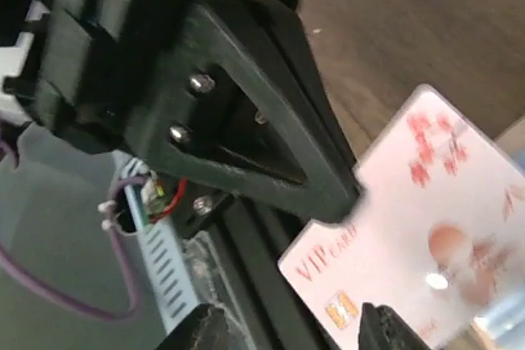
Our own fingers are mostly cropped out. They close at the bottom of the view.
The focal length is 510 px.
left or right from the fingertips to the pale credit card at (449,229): Right
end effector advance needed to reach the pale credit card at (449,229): 4.5 cm
